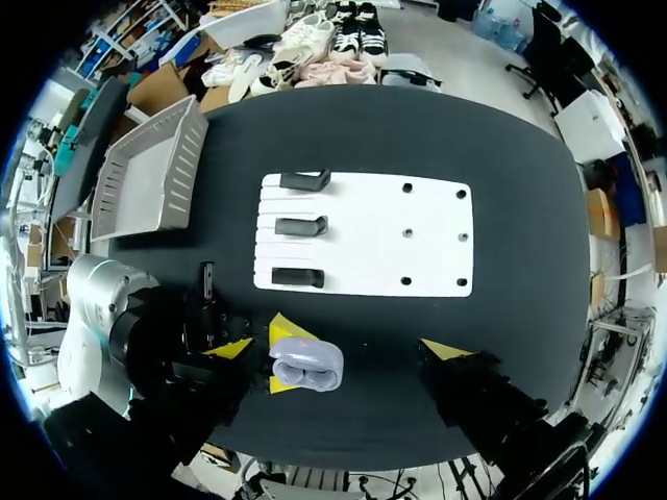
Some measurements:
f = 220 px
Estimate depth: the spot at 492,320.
26.4 cm.

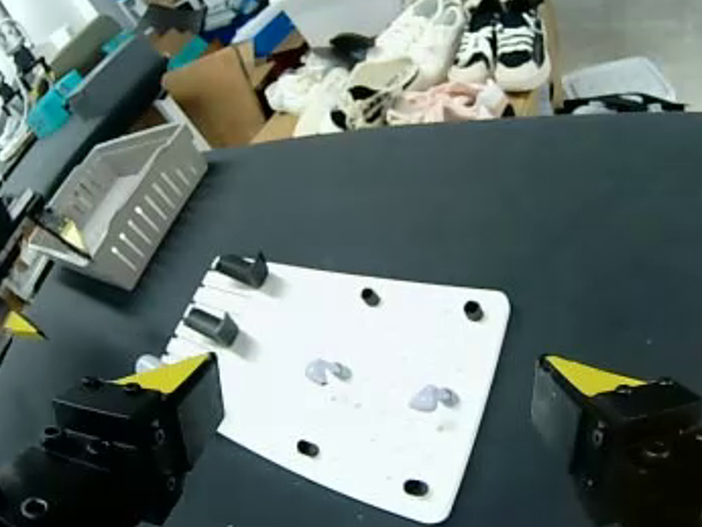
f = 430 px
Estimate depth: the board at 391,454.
25.1 cm.

